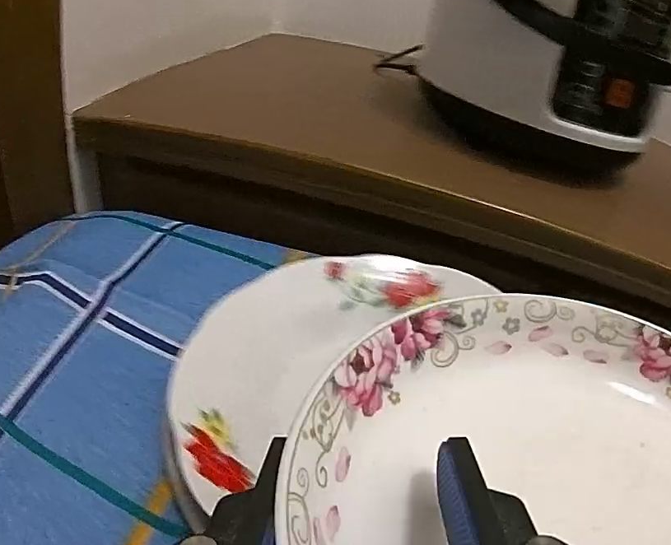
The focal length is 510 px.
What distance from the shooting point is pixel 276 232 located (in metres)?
0.351

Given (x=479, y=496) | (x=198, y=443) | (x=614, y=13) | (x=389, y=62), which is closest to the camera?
(x=479, y=496)

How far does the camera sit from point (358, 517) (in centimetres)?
11.7

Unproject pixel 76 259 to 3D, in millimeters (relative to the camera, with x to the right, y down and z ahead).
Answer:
(-149, -10, 264)

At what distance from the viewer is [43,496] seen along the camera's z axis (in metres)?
0.157

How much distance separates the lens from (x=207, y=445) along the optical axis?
6.34 inches

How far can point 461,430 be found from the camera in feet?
0.478

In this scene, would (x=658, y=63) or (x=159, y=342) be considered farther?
(x=658, y=63)

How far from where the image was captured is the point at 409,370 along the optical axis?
0.487 feet

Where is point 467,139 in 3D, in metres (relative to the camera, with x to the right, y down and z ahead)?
(0.103, -0.107, 0.382)

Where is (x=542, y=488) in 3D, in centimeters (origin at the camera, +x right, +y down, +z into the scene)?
(6.2, 6.4, 13.2)

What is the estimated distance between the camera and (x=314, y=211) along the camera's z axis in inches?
13.29

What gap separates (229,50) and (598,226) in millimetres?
436

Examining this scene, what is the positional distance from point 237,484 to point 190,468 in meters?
0.017

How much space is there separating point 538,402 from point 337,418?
75 millimetres

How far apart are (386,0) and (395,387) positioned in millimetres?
608

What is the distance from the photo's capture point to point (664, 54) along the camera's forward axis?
29.6 cm

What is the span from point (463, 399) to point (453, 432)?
0.042 feet

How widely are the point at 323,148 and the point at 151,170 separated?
13.6 cm

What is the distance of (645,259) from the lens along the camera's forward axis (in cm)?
28.3

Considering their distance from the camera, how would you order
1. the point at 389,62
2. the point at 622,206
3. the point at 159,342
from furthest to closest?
the point at 389,62 > the point at 622,206 > the point at 159,342

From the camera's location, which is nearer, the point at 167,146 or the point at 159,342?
the point at 159,342

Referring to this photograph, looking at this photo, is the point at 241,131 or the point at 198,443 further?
the point at 241,131
